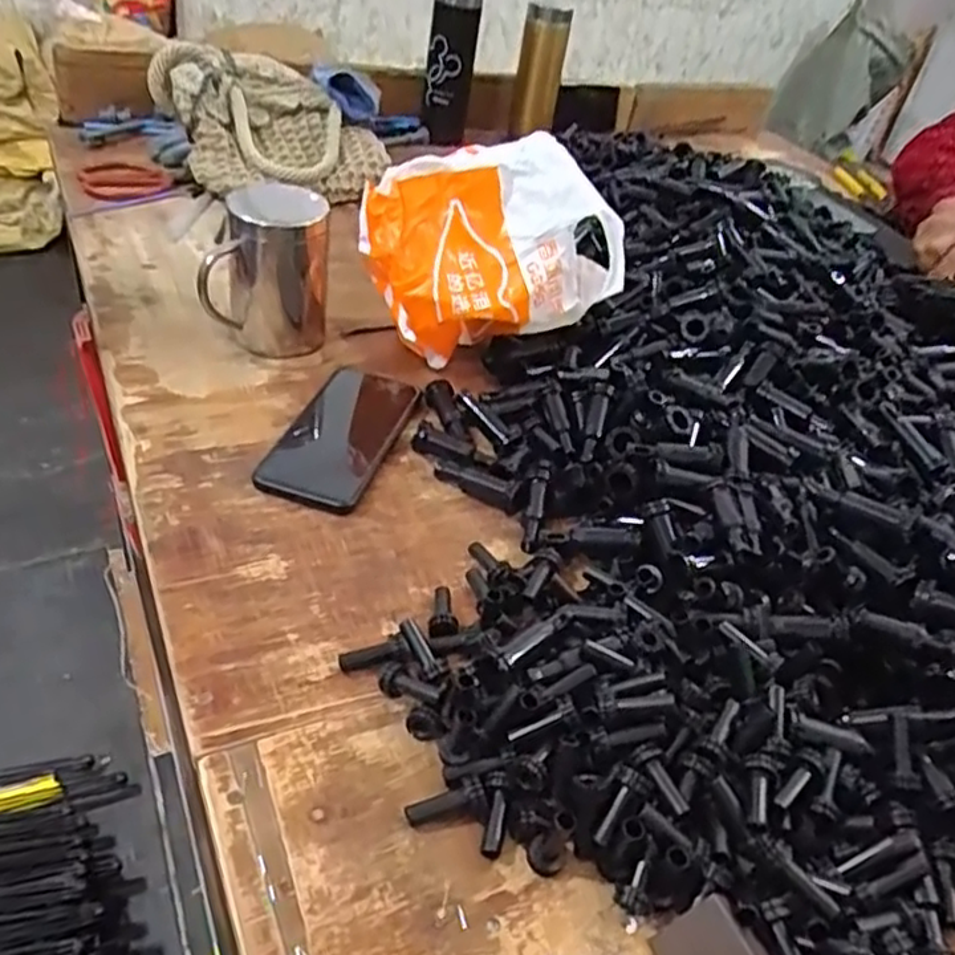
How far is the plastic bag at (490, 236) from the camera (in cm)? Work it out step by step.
Opposite edges: (372, 284), (608, 204)
Actual span ≈ 20.7 cm
Span in the image = √((608 − 372)² + (284 − 204)²) = 249 px
Focal length ≈ 810 px
Depth = focal length × actual span / span in the image = 810 × 20.7 / 249 = 67.3 cm
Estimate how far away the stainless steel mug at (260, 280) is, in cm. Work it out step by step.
Opposite edges: (263, 180), (263, 357)
Actual span ≈ 14.9 cm
Span in the image = 357 − 180 = 177 px
Depth = focal length × actual span / span in the image = 810 × 14.9 / 177 = 68.2 cm
